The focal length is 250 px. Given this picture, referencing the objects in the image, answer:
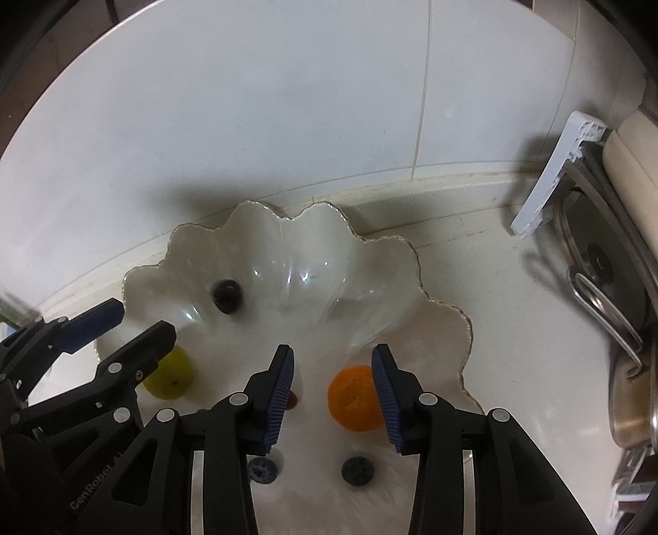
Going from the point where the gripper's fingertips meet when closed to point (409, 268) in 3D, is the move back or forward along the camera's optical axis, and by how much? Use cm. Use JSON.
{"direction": "forward", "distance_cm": 2.7}

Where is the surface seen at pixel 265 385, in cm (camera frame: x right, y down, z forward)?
(-2.5, 3.8, 8.6)

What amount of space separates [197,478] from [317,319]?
17.6 centimetres

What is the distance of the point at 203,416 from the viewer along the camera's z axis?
7.0 centimetres

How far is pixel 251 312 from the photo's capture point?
0.687ft

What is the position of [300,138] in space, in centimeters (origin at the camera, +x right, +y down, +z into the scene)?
(-2.3, -10.4, 16.1)

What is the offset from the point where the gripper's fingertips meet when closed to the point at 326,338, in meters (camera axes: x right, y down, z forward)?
(-0.006, 0.007, 0.065)

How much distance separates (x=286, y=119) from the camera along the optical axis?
0.14 m

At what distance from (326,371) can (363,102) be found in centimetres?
19.9

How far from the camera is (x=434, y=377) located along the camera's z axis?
0.451 feet

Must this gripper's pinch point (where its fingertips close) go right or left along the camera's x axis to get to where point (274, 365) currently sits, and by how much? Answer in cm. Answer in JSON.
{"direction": "left", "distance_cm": 2.5}

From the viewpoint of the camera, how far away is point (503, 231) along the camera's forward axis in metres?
0.24

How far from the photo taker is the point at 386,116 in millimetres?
157

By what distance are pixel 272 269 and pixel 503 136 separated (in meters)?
0.26

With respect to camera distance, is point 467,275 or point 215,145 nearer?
point 215,145

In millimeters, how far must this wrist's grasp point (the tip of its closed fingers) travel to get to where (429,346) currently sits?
61

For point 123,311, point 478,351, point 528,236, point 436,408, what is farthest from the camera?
point 528,236

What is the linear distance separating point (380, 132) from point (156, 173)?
175 mm

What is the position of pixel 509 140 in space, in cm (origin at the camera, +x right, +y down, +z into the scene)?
(18.6, -14.9, 18.6)

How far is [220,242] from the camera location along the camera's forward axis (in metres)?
0.19

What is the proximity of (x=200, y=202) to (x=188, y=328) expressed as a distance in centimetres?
11.1

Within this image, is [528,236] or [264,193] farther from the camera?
[528,236]

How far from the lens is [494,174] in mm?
221

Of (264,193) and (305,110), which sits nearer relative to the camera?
(305,110)

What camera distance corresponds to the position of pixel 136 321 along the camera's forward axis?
17.1 centimetres

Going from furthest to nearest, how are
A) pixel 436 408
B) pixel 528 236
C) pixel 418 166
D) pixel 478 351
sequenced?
pixel 528 236, pixel 418 166, pixel 478 351, pixel 436 408

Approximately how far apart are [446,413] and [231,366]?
0.577 feet
